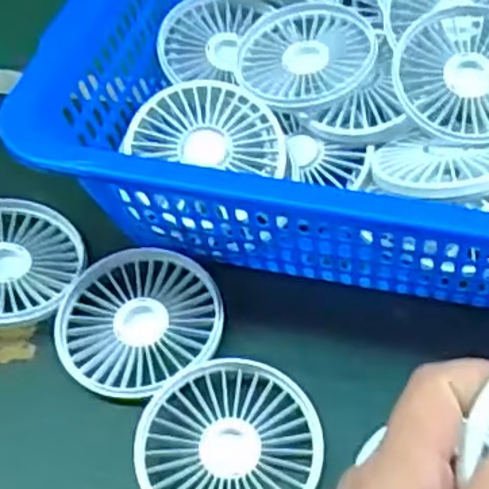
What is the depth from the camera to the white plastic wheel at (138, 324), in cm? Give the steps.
Opposite edges: (54, 324), (224, 324)
Real size parallel to the image plane ≈ 9.4 cm
Size in the image = 224 - 54 = 170 px
Focal length ≈ 760 px
Depth = focal length · real size / size in the image = 760 · 9.4 / 170 = 42.0 cm
